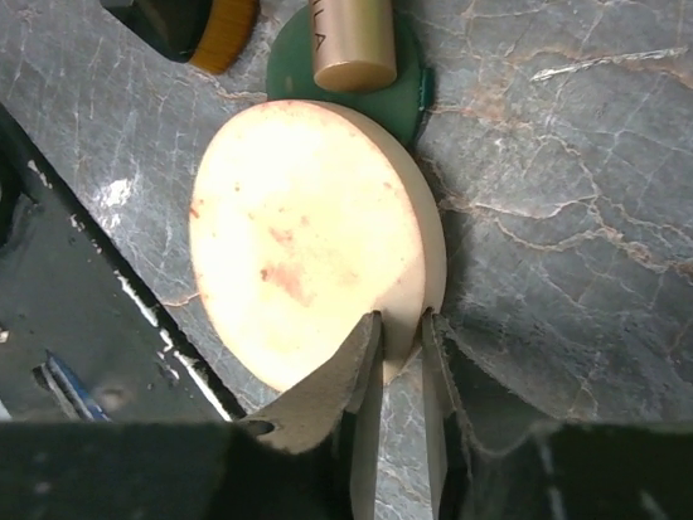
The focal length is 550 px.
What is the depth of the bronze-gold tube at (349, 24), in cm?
13.6
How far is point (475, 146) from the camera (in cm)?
14.4
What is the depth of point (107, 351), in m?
0.225
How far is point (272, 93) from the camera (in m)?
0.163
